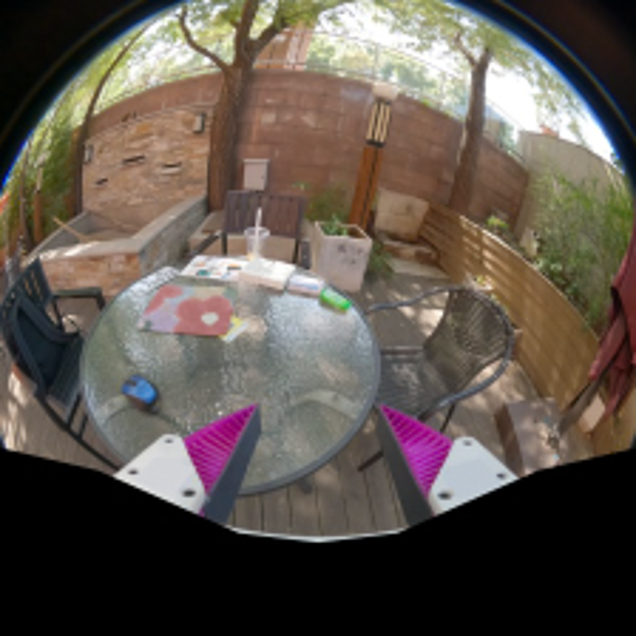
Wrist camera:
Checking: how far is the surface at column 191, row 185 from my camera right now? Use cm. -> It's roughly 268.1 cm from the lens.
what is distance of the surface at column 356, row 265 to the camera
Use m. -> Around 2.084 m.
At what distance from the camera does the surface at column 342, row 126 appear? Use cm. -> Maybe 264.2 cm.
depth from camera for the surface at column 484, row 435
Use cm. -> I'd say 118.8 cm.
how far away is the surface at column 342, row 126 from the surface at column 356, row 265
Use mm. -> Close to 2244 mm.
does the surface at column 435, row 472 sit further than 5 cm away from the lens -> Yep.
